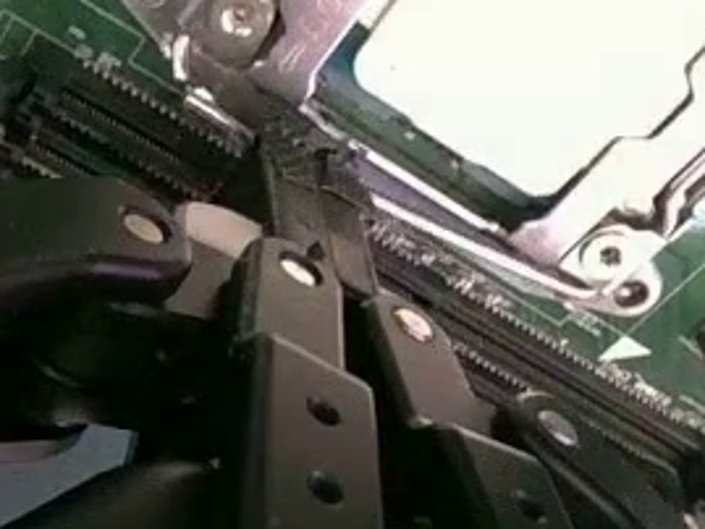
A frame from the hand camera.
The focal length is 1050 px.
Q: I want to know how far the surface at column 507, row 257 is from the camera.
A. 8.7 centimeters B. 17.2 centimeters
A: B.
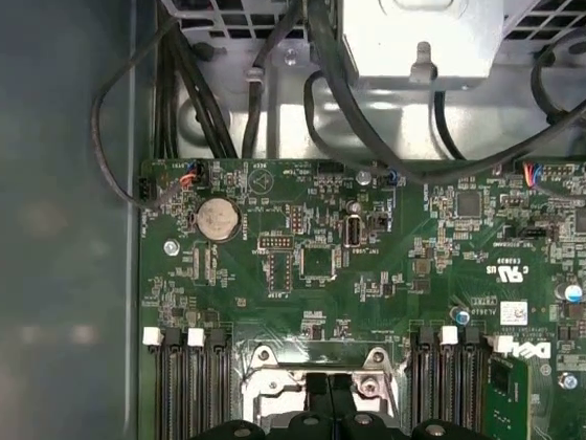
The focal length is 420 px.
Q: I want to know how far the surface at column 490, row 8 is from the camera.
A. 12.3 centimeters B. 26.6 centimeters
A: A.
